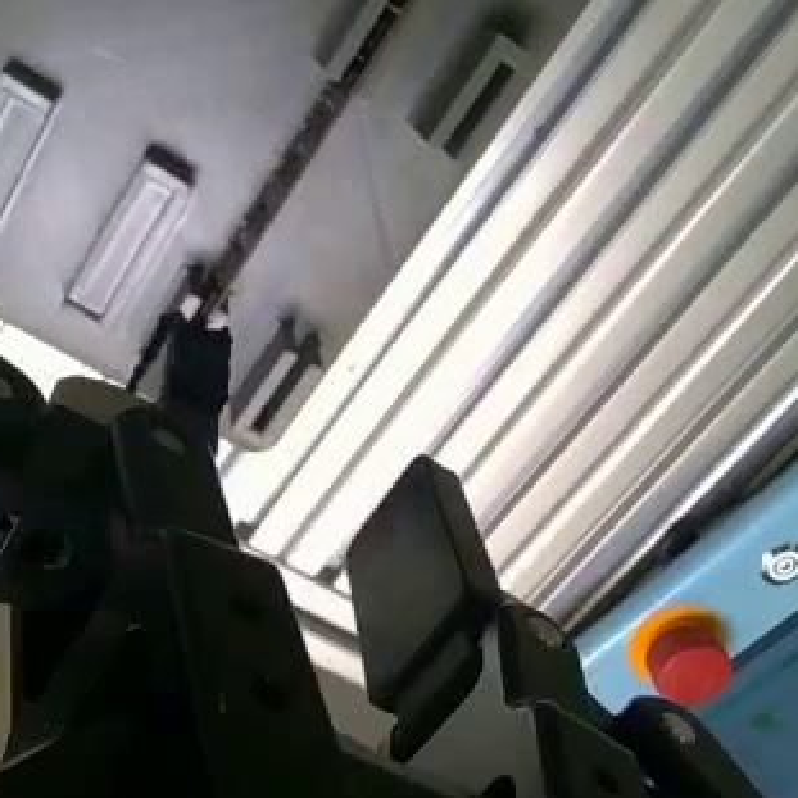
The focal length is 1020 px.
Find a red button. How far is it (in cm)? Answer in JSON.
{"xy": [688, 660], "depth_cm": 36.8}
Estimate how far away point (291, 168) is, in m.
0.315
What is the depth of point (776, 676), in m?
0.402
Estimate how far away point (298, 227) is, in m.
0.324
